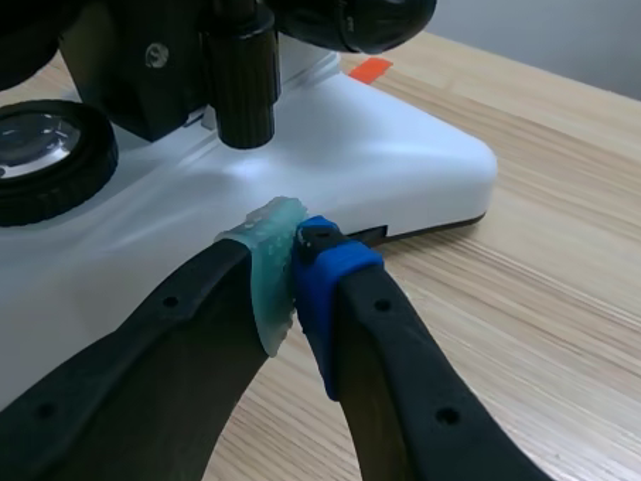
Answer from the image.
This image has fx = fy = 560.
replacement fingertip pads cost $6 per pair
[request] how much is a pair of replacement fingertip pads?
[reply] $6 per pair
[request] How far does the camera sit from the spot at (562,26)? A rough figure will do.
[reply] 1153 millimeters.
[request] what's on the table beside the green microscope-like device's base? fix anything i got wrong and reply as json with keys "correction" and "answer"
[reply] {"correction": "the base is white, not green", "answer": "a small orange-red patch"}
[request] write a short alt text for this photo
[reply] a black two-fingered gripper with its tips together in front of a piece of equipment on a wooden surface.
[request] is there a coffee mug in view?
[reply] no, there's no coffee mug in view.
